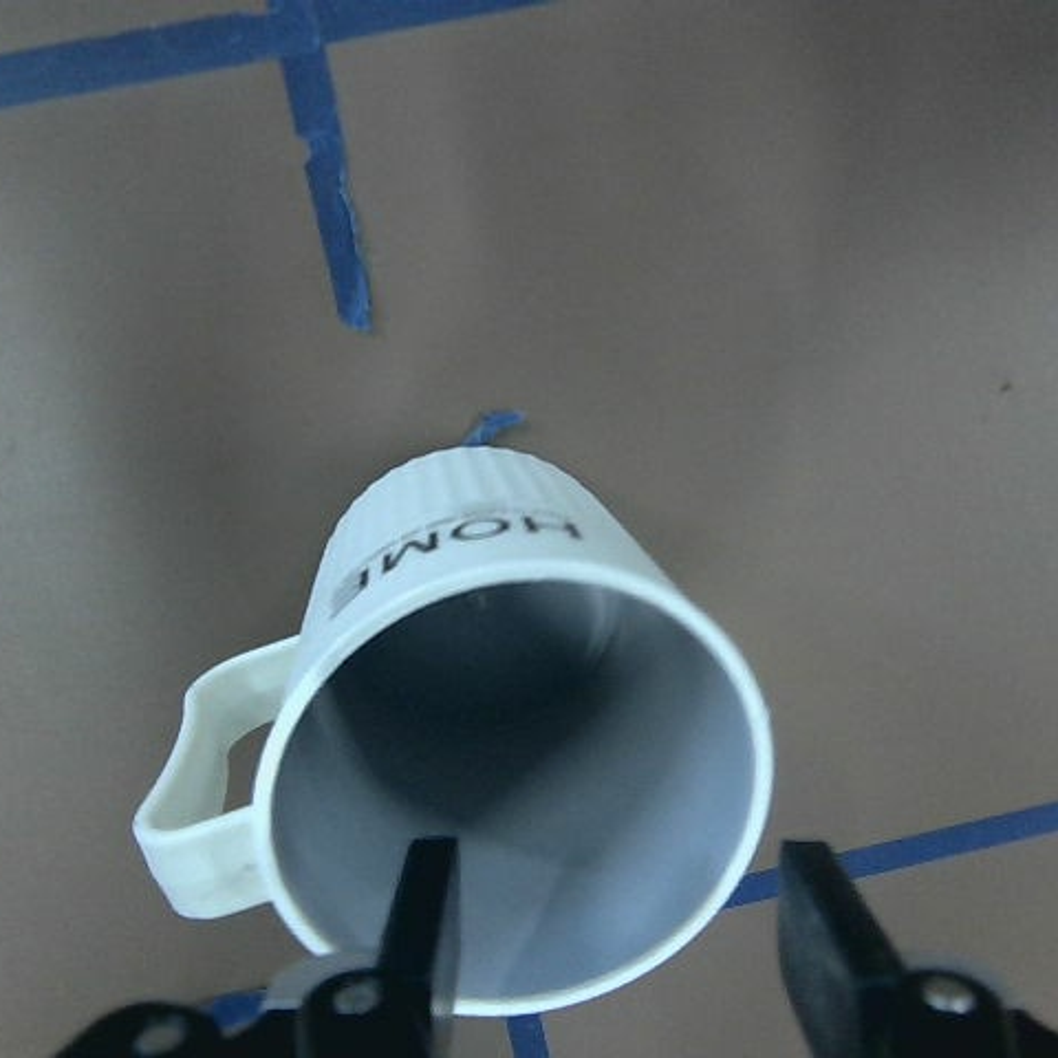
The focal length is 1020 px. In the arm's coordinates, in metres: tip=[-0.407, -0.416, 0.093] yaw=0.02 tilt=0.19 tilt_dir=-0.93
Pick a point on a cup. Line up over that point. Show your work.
Cup: pixel (499, 682)
Where the gripper would land: (544, 659)
Gap right in the picture ≈ -0.011 m
Gap up in the picture ≈ -0.006 m
Picture right, in the arm's axes = (cos(yaw), sin(yaw)) = (cos(0.02), sin(0.02)) = (1.000, 0.020)
Picture up, in the arm's axes = (-sin(yaw), cos(yaw)) = (-0.020, 1.000)
Move = gap right × picture right + gap up × picture up = -0.011 × (1.000, 0.020) + (-0.006) × (-0.020, 1.000) = (-0.011, -0.006) m
Target = tip + move = (-0.407, -0.416) + (-0.011, -0.006) = (-0.418, -0.422) m
Distance to move = √((-0.011)² + (-0.006)²) = 0.013 m
Lined up before the move (within 0.02 m)? 0.013 < 0.02, so yes
